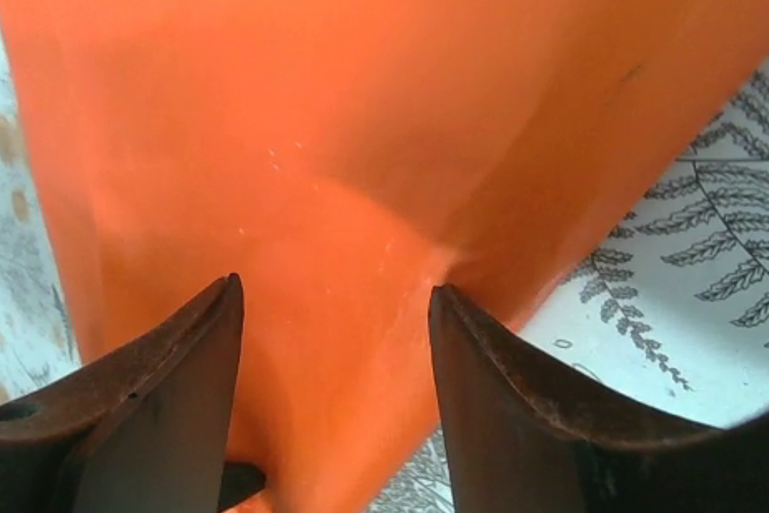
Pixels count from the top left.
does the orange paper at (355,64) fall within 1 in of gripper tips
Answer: No
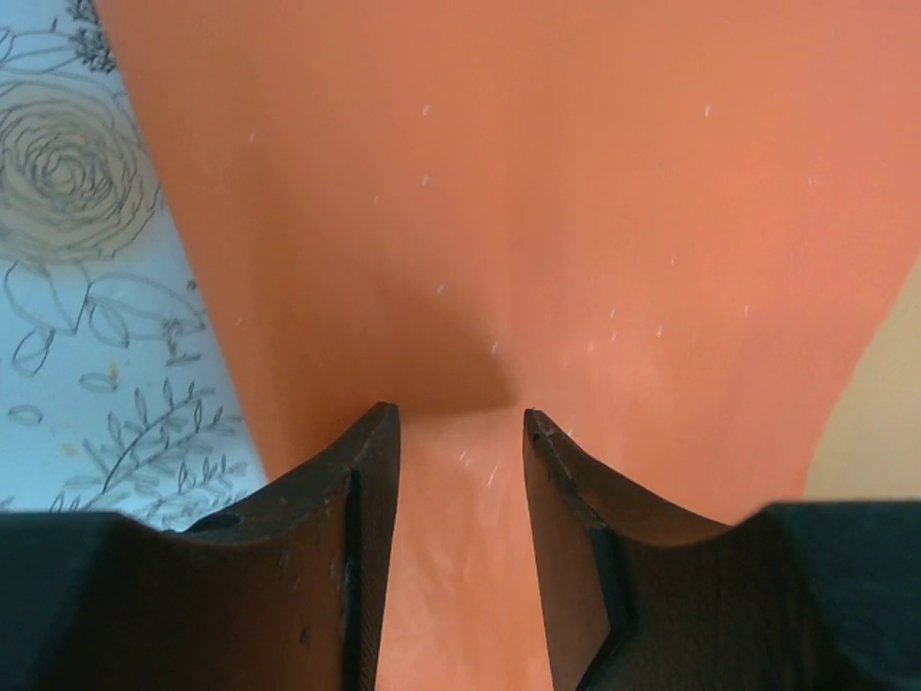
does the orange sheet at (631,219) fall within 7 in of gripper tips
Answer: Yes
